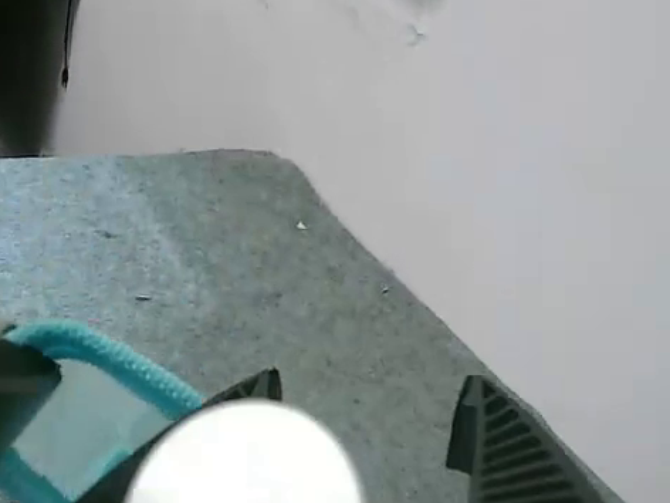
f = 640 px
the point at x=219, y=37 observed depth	69 centimetres
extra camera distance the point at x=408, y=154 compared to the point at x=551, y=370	7 centimetres
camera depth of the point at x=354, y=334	43 centimetres
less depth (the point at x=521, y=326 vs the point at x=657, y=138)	the point at x=657, y=138
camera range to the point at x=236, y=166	53 centimetres
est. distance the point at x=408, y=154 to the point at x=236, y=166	14 centimetres
